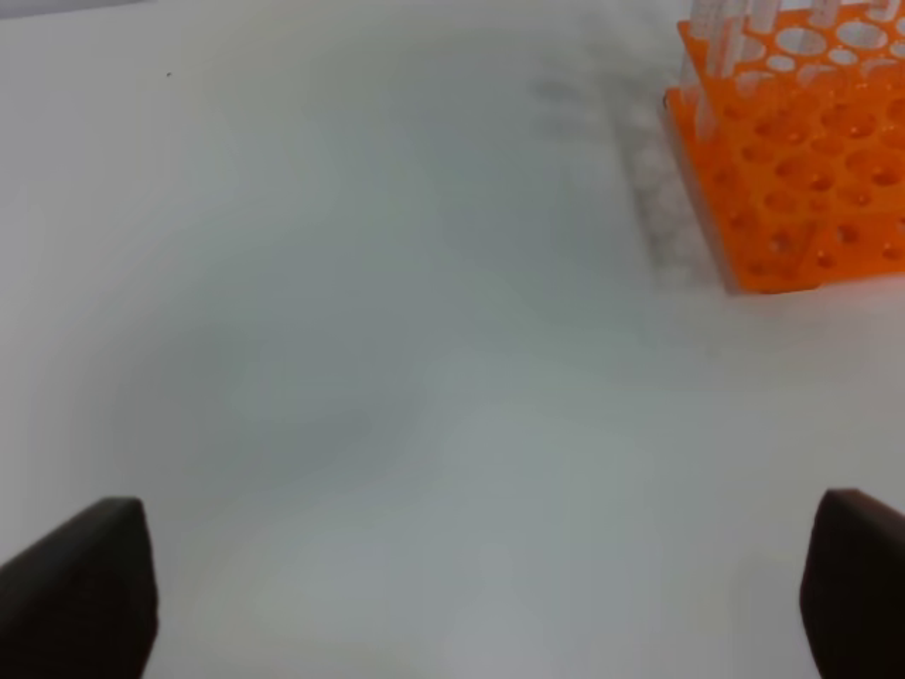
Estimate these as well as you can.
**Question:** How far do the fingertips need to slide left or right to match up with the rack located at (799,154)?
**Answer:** right: 16.1 centimetres

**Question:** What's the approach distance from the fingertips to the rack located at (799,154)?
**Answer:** 31.5 centimetres

